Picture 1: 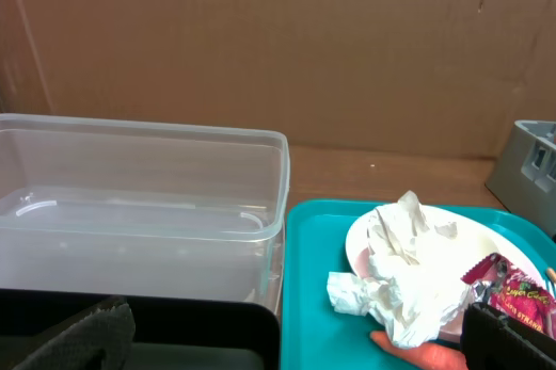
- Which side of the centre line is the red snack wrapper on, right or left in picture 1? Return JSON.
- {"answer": "right"}
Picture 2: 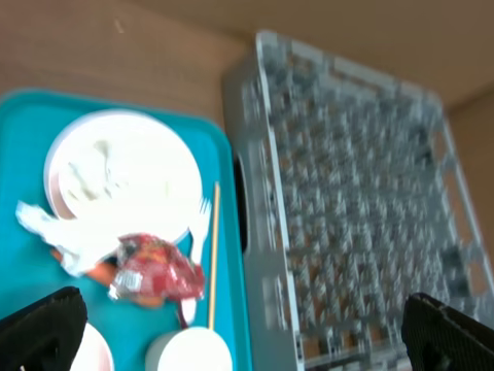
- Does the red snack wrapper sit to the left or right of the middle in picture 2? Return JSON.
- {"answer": "left"}
